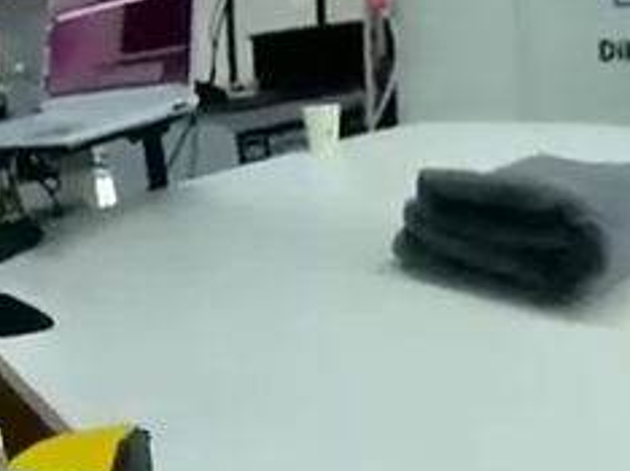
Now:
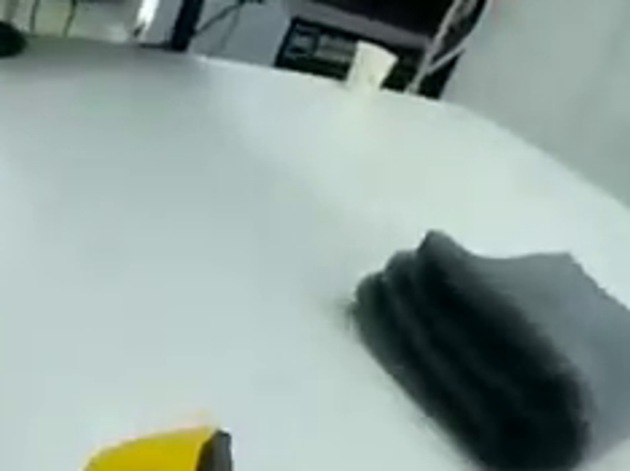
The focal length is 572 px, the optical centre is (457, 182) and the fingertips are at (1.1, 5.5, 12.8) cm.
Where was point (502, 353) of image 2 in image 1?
[512, 218]
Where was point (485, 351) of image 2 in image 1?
[505, 225]
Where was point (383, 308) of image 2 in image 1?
[419, 247]
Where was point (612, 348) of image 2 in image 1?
[592, 178]
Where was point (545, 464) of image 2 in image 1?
[585, 273]
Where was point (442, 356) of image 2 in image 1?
[476, 249]
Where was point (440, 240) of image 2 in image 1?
[429, 173]
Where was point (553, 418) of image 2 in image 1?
[577, 240]
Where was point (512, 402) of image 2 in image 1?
[543, 248]
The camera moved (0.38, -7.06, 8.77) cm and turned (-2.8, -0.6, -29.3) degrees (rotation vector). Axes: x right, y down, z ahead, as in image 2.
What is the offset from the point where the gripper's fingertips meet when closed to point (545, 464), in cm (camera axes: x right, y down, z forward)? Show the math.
Match in image 1: (585, 273)
Lens distortion: too large to triangulate
Estimated depth ≈ 26.4 cm
Right of the camera ≈ 4.5 cm
Down from the camera ≈ 14.4 cm
From the fingertips = (right, down, depth) - fingertips = (4.5, 14.4, 26.4) - (1.1, 5.5, 12.8) = (3.4, 8.9, 13.6) cm
Is that point where the fingertips would close? no
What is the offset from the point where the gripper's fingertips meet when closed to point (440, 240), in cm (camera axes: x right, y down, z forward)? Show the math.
Match in image 1: (429, 173)
Lens distortion: small
With the camera's turn undone = (429, 173) rotated by (2.8, 0.6, 29.3) degrees = (450, 135)
Disparity in y = 135 - 240 = -105 px
Pixels from centre = 135 - 182 = -47 px
Depth = (focal length × move down - pixels from centre × move ahead) / disparity = (572 × (-7.06) - (-47) × 8.77) / (-105) = (-4038.32 - (-412.19)) / (-105) = -3626.13 / (-105) = 34.5 cm
Right of the camera = (x - centre x) × depth / focal length = (440 - 457) × 34.5 / 572 = -1.0 cm
Down from the camera = (y - centre y) × depth / focal length = (240 - 182) × 34.5 / 572 = 3.5 cm
From the fingertips = (right, down, depth) - fingertips = (-1.0, 3.5, 34.5) - (1.1, 5.5, 12.8) = (-2.1, -2.0, 21.7) cm
Is that point where the fingertips would close? no
